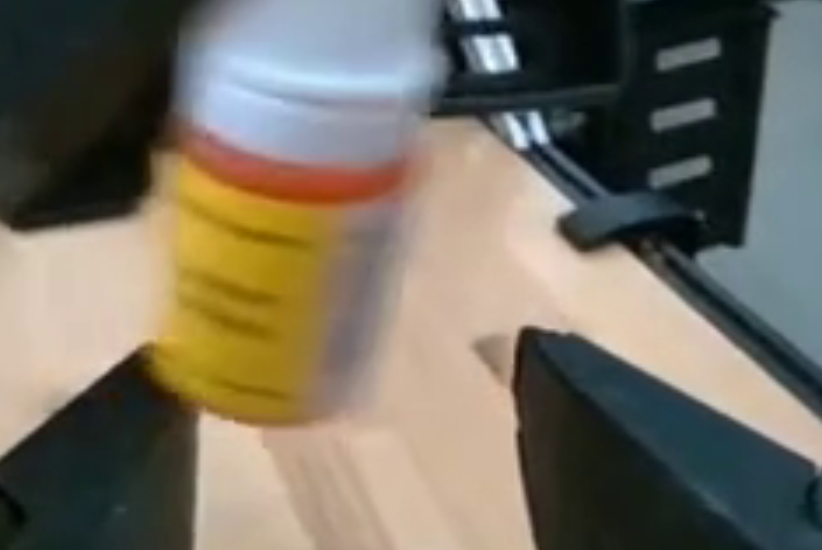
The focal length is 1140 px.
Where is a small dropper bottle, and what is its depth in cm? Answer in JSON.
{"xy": [299, 124], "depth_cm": 7.9}
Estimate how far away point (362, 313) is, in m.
0.089
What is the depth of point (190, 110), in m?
0.083
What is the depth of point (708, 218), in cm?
77.4
